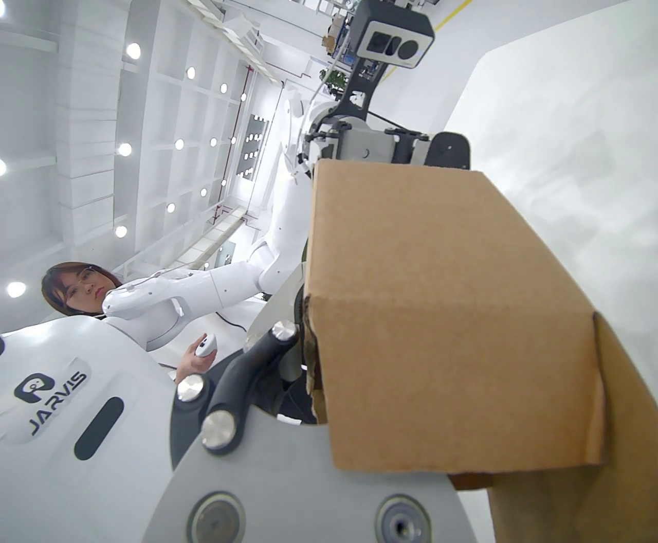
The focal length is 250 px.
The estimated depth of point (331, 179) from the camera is 104 mm.
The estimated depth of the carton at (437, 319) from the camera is 59 mm.
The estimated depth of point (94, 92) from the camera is 3081 mm.
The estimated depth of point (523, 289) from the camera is 64 mm.
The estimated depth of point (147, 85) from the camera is 3657 mm.
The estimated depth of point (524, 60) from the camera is 349 mm.
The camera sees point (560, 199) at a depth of 248 mm.
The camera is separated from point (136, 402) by 285 mm.
